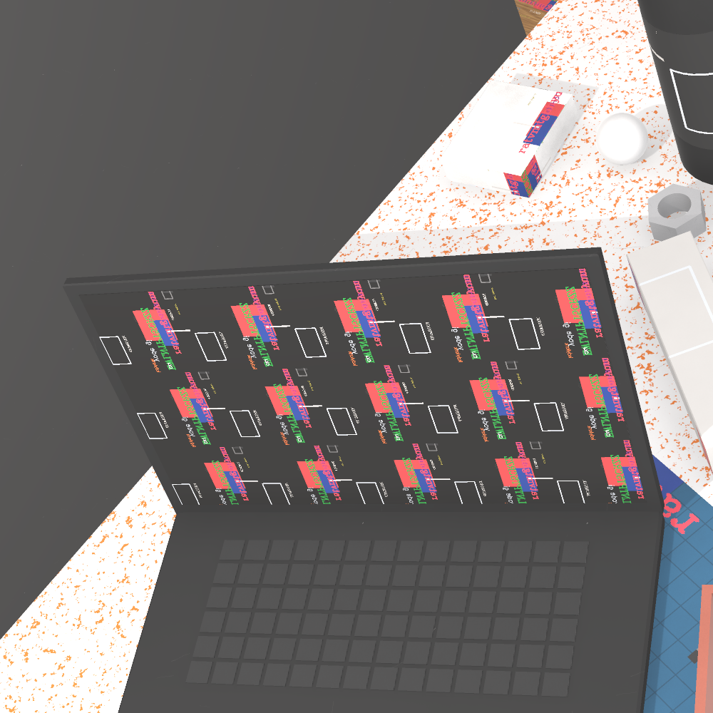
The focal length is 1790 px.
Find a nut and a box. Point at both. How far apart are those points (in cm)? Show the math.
Nut: pixel (674, 204), depth ≈ 132.3 cm
Box: pixel (510, 137), depth ≈ 139.4 cm
Gap in the image plane ≈ 12.9 cm
Depth gap = 139.4 − 132.3 = 7.1 cm
Distance = √(gap in the image plane² + depth gap²) = √(12.9² + 7.1²) = 14.7 cm
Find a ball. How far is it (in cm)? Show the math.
Location: (622, 138)
Edges: (595, 139), (647, 139)
Apparent size = 647 − 595 = 52 px
Physical size ≈ 3.9 cm
Depth = focal length × physical size ÷ apparent size = 1790 × 3.9 ÷ 52 = 134.2 cm
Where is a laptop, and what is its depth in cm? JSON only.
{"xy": [388, 485], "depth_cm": 121.2}
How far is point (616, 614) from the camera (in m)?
1.127
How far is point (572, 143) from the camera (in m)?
1.407
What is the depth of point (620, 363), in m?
1.081
